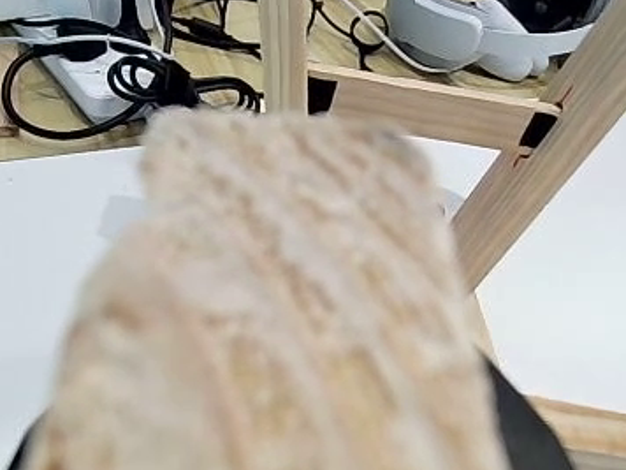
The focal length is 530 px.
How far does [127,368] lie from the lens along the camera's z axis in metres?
0.061

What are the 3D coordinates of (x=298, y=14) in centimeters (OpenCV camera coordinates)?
(-0.4, -5.8, 14.5)

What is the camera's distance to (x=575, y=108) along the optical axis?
0.208m

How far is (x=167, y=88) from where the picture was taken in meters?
0.387

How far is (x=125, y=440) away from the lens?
5.5 cm

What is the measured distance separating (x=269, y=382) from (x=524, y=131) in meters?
0.184

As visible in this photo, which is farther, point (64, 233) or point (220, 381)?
point (64, 233)

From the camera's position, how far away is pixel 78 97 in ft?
1.285

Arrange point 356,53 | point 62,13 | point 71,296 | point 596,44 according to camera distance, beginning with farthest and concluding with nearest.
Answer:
point 356,53
point 62,13
point 71,296
point 596,44

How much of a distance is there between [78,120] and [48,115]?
0.069 feet

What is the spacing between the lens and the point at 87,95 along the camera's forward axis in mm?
386

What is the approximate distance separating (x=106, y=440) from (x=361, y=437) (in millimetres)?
27

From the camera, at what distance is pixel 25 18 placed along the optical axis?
1.450ft

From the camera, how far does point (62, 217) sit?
0.315 m

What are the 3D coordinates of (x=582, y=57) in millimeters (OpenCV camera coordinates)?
(100, -66, 207)

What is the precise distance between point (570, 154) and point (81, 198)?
271 millimetres

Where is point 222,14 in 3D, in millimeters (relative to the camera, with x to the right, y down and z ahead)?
(-93, -223, 551)

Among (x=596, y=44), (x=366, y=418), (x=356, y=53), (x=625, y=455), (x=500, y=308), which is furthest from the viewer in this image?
(x=356, y=53)

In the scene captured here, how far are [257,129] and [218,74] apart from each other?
15.93 inches

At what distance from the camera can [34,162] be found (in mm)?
343

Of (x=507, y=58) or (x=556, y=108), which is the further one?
(x=507, y=58)
